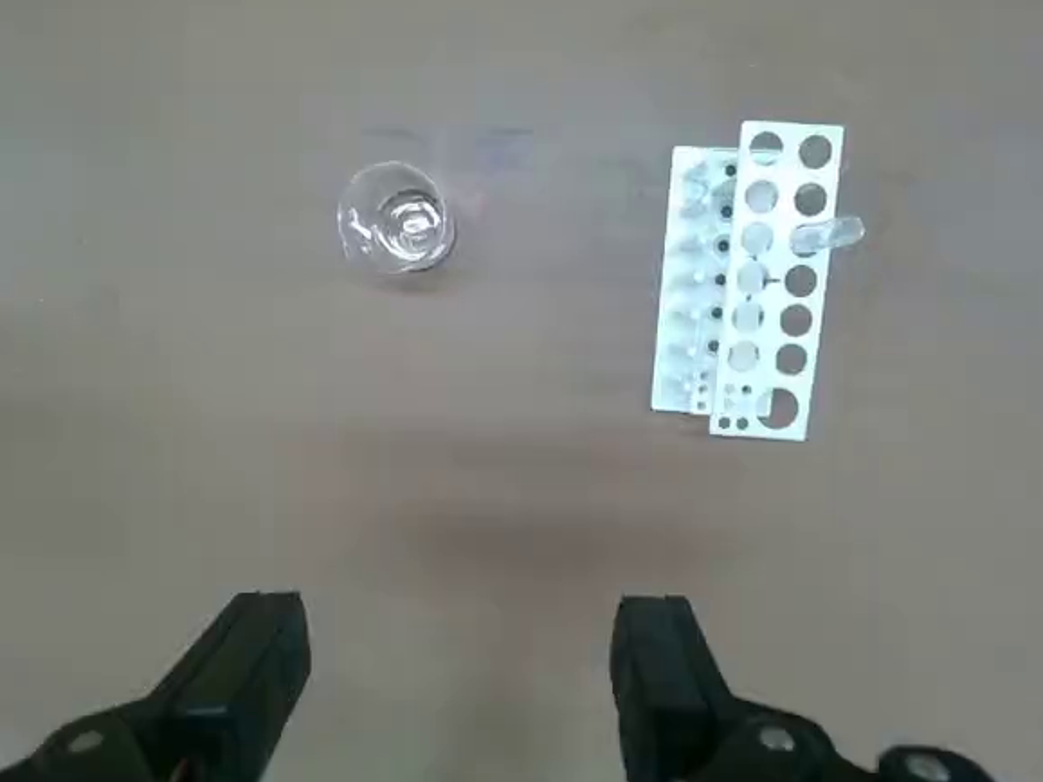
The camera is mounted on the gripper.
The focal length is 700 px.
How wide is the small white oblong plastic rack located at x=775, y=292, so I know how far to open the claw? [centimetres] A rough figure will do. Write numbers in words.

Seven centimetres.

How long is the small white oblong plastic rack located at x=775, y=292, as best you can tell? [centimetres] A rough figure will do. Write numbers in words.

Twenty-two centimetres.

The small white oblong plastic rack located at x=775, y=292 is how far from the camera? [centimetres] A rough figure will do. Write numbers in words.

Forty-nine centimetres.

